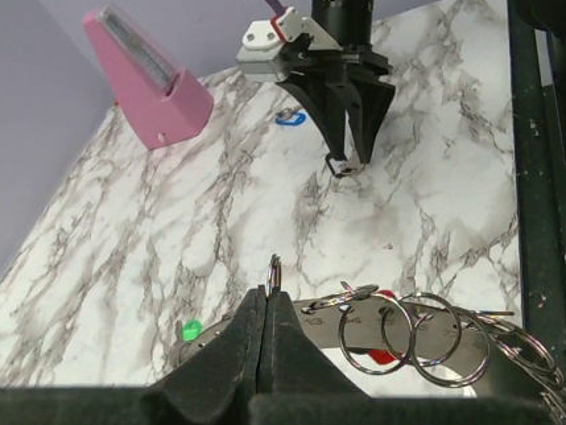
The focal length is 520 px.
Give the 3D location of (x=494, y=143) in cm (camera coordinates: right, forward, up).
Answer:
(19.9, 48.5, 6.5)

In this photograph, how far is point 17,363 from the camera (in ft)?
1.973

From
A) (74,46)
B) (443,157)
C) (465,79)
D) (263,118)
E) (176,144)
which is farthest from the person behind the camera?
(74,46)

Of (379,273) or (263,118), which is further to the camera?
(263,118)

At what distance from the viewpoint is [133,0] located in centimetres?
87.4

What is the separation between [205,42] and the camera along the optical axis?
35.48 inches

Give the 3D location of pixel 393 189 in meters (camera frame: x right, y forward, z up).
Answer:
(0.108, 0.505, 0.022)

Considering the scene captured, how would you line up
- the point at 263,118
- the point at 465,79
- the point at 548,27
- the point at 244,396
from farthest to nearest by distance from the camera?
the point at 263,118, the point at 465,79, the point at 548,27, the point at 244,396

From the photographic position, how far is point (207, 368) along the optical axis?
0.288 feet

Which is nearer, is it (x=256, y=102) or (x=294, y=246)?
(x=294, y=246)

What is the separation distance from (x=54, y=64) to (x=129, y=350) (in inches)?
24.31

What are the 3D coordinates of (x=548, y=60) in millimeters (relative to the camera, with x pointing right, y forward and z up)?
(272, 530, 156)

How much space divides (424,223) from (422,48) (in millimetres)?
287

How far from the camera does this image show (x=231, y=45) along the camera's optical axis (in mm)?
894

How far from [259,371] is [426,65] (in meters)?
0.592

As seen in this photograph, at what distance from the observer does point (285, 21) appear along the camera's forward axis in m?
0.394

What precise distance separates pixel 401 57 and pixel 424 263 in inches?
12.87

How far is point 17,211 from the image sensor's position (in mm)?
820

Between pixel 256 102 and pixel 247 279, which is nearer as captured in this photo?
pixel 247 279

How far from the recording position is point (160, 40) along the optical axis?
3.015ft

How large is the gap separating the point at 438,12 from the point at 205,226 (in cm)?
41.2

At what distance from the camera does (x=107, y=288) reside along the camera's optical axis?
2.026ft

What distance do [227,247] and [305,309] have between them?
1.375ft
